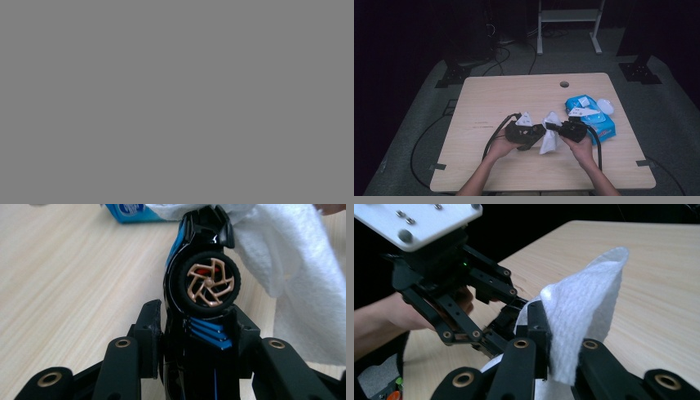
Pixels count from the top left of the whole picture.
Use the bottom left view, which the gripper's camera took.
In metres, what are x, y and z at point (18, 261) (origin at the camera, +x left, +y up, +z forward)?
(0.211, 0.055, 0.240)

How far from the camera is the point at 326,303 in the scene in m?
0.089

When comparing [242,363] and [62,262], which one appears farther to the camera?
[62,262]

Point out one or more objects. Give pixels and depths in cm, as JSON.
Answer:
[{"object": "toy car", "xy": [201, 285], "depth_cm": 7.2}]

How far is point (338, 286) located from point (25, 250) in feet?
1.112

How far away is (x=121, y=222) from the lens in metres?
0.263

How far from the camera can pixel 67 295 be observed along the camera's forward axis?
0.685ft

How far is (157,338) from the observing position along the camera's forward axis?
0.081m

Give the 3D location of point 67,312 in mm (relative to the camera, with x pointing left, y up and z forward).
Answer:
(118, -12, 197)

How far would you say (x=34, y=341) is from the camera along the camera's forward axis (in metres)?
0.183

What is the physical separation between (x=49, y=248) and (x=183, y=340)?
266 mm

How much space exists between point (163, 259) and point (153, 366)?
0.568ft

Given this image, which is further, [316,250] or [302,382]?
[316,250]

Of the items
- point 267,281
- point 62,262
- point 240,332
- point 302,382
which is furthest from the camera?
point 62,262

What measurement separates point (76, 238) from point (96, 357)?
7.15 inches

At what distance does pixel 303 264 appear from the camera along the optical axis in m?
0.089

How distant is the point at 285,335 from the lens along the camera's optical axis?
0.114m

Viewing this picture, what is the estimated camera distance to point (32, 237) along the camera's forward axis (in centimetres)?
26.2
